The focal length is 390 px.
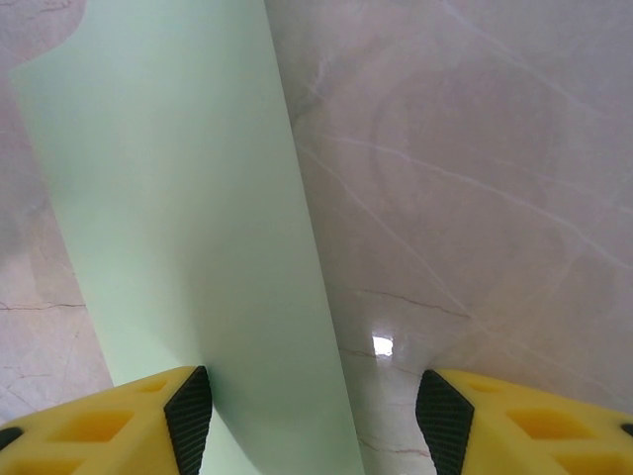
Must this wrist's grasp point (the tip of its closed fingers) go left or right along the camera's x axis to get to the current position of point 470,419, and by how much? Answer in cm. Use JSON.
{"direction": "right", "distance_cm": 2.7}

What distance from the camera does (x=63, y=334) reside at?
13.3 cm

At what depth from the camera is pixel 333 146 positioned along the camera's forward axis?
0.270 ft

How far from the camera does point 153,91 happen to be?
9.4 centimetres

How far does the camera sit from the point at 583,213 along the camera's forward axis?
0.070 meters

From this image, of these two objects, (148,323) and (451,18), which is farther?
(148,323)

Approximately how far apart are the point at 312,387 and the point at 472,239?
5.4cm

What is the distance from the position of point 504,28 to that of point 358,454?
102 millimetres

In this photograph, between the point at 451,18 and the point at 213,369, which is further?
the point at 213,369

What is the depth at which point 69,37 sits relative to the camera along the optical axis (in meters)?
0.099

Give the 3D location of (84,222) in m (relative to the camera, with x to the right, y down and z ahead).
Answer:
(-0.067, -0.005, 0.114)

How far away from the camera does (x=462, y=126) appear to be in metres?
0.073

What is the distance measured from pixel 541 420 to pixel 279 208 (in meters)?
0.066

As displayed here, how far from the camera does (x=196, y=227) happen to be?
9.9cm

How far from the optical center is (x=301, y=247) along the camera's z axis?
0.297 ft

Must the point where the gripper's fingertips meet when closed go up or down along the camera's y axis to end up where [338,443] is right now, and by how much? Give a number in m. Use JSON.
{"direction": "down", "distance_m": 0.019}

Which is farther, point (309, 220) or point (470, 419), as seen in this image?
point (309, 220)

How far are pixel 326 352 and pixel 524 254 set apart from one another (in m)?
0.050

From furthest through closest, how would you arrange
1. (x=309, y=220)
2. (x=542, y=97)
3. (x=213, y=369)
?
(x=213, y=369), (x=309, y=220), (x=542, y=97)

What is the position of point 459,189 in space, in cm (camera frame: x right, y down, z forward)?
(2.9, -1.0, 7.6)

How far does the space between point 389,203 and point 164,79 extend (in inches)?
2.38

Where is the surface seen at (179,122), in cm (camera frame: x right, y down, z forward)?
(-3.2, -2.8, 9.3)

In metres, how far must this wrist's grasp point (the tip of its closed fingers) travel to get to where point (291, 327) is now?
0.015

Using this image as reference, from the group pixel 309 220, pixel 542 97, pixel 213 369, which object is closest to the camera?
pixel 542 97

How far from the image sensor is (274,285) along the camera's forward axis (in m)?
0.095

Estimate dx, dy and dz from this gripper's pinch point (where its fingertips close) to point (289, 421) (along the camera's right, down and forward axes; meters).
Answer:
(-0.008, 0.014, 0.012)

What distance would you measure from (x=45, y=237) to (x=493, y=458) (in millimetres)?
134
